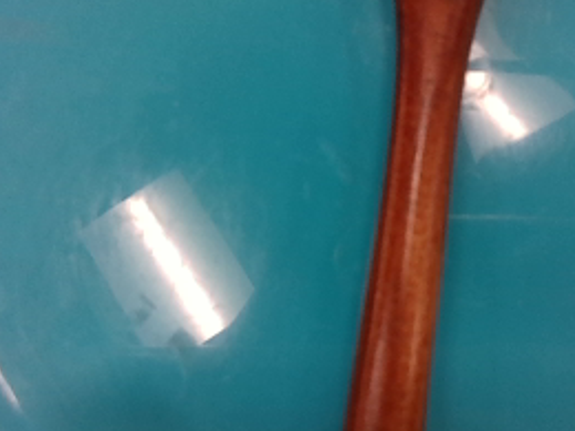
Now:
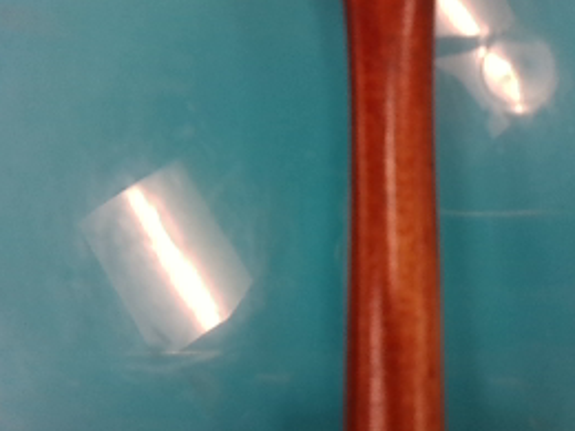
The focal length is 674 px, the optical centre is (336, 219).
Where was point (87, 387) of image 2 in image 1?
[87, 363]
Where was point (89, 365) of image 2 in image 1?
[89, 344]
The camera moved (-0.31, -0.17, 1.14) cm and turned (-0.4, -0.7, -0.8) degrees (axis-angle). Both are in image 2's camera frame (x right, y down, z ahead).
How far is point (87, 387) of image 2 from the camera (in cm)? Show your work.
In image 1: (87, 363)
Lens distortion: small
Corrected for the turn = (87, 363) rotated by (0.4, 0.7, 0.8) degrees = (95, 354)
Parallax in y = 354 − 387 = -33 px
Pixels from centre = 354 − 219 = 135 px
Depth = (focal length × move down − pixels from centre × move ahead) ÷ parallax = (674 × (-0.17) − 135 × 1.14) ÷ (-33) = (-114.58 − 153.9) ÷ (-33) = -268.48 ÷ (-33) = 8.1 cm
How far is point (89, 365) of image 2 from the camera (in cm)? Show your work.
In image 1: (89, 344)
Lens distortion: small
Corrected for the turn = (89, 344) rotated by (0.4, 0.7, 0.8) degrees = (97, 335)
Parallax in y = 335 − 365 = -30 px
Pixels from centre = 335 − 219 = 116 px
Depth = (focal length × move down − pixels from centre × move ahead) ÷ parallax = (674 × (-0.17) − 116 × 1.14) ÷ (-30) = (-114.58 − 132.24) ÷ (-30) = -246.82 ÷ (-30) = 8.2 cm
